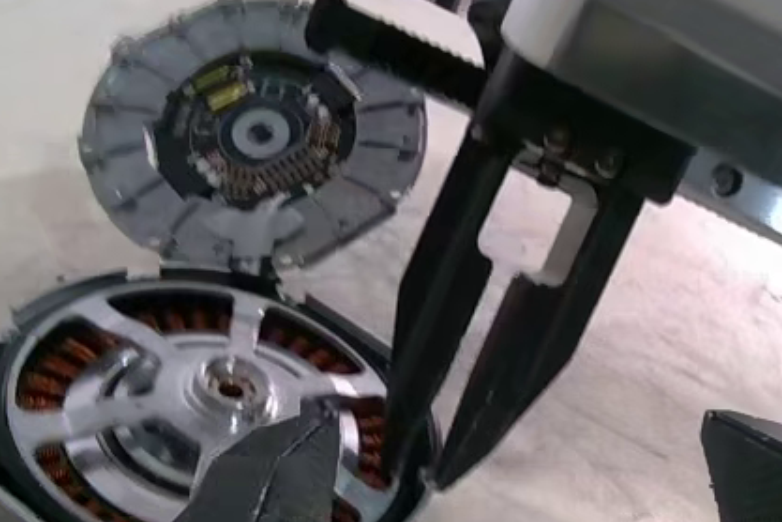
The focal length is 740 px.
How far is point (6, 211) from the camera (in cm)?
20.5
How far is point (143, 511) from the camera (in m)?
0.133
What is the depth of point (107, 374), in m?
0.146
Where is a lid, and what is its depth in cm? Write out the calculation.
Position in the image: (237, 145)
Edges: (121, 42), (360, 233)
Apparent size = √((360 - 121)² + (233 - 42)²) = 306 px
Real size ≈ 6.8 cm
Depth = focal length × real size / apparent size = 740 × 6.8 / 306 = 16.4 cm
